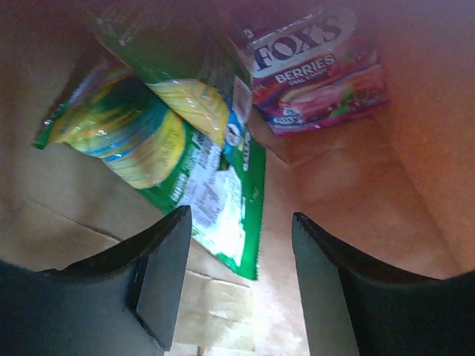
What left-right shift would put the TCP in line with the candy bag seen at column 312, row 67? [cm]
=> About 6.0 centimetres right.
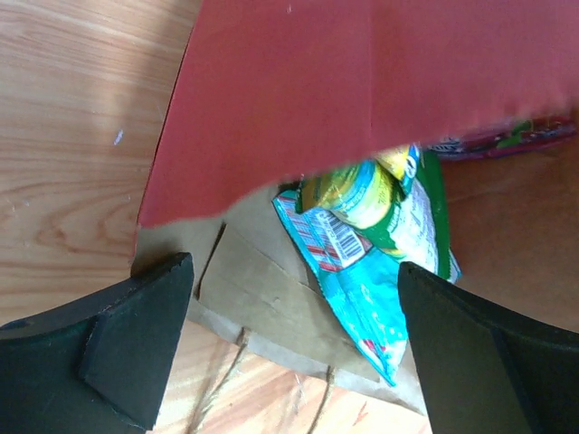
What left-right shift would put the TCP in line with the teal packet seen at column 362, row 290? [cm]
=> About 4.1 centimetres right.
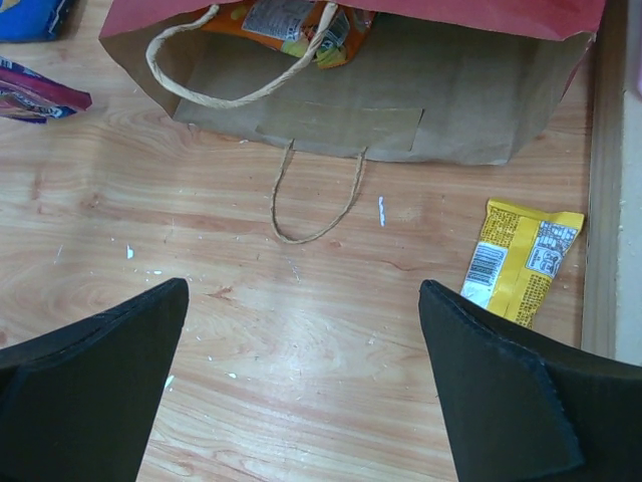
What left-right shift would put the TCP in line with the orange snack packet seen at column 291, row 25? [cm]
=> About 1.8 centimetres left.
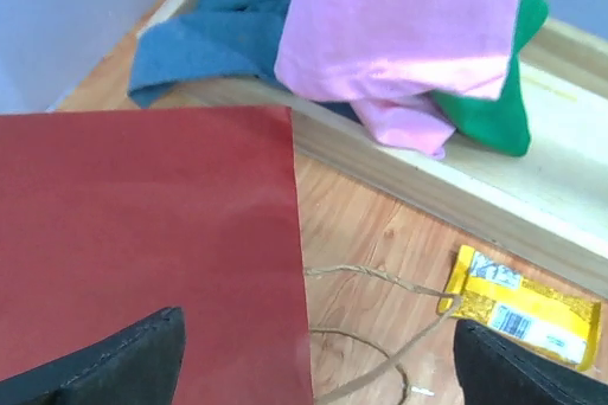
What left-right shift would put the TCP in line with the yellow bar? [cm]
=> About 16.5 centimetres right.
